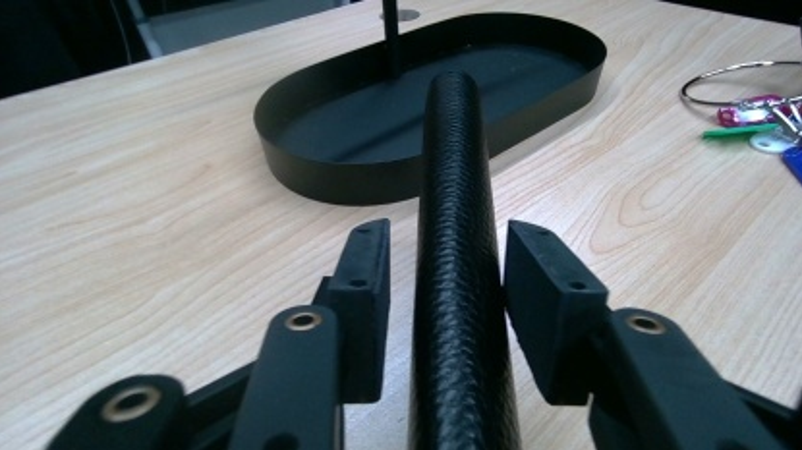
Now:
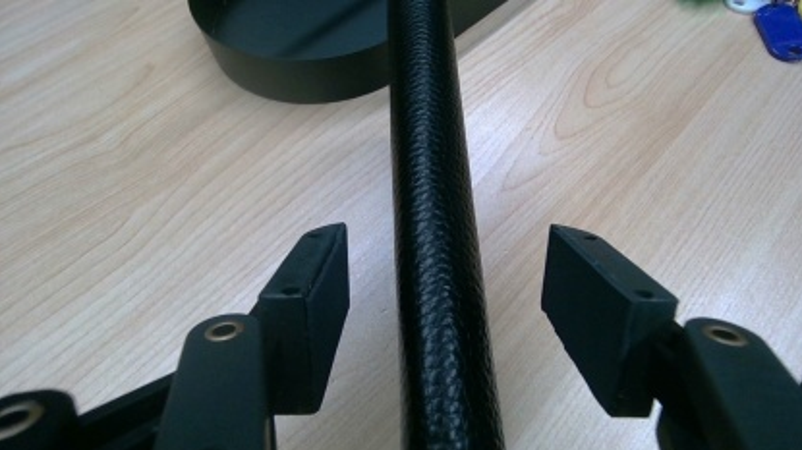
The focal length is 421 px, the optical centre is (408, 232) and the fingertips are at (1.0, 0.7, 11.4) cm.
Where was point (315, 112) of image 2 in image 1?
[352, 214]
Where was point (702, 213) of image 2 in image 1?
[763, 341]
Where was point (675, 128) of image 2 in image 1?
[717, 251]
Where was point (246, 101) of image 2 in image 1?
[288, 199]
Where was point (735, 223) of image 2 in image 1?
out of view
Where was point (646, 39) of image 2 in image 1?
[676, 170]
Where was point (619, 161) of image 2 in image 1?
[661, 279]
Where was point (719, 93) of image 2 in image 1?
[760, 221]
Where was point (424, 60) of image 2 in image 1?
[456, 148]
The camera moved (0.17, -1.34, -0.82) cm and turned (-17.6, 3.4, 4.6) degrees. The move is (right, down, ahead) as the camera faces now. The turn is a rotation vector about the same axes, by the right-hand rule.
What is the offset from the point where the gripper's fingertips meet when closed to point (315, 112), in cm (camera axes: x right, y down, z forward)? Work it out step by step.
Same point in image 1: (352, 214)
Lens distortion: small
Corrected for the turn = (352, 214) rotated by (17.6, -3.4, -4.6) degrees = (315, 84)
Parallax in y = 84 − 112 = -28 px
Pixels from centre = 84 − 232 = -148 px
Depth = (focal length × move down − pixels from centre × move ahead) / parallax = (421 × (-1.34) − (-148) × (-0.82)) / (-28) = (-564.14 − 121.36) / (-28) = -685.5 / (-28) = 24.5 cm
Right of the camera = (x − centre x) × depth / focal length = (315 − 408) × 24.5 / 421 = -5.4 cm
Down from the camera = (y − centre y) × depth / focal length = (112 − 232) × 24.5 / 421 = -7.0 cm
Offset = (right, down, depth) − fingertips = (-5.4, -7.0, 24.5) − (1.0, 0.7, 11.4) = (-6.4, -7.7, 13.1) cm
Is that point where the fingertips would close? no
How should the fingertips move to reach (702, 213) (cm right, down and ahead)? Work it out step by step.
Same point in image 1: (763, 341)
Lens distortion: small
Corrected for the turn = (763, 341) rotated by (17.6, -3.4, -4.6) degrees = (718, 182)
Parallax in y = 182 − 213 = -31 px
Pixels from centre = 182 − 232 = -50 px
Depth = (focal length × move down − pixels from centre × move ahead) / parallax = (421 × (-1.34) − (-50) × (-0.82)) / (-31) = (-564.14 − 41) / (-31) = -605.14 / (-31) = 19.5 cm
Right of the camera ≈ 13.8 cm
Down from the camera ≈ -0.9 cm
Offset = (right, down, depth) − fingertips = (13.8, -0.9, 19.5) − (1.0, 0.7, 11.4) = (12.8, -1.6, 8.1) cm
Is that point where the fingertips would close? no
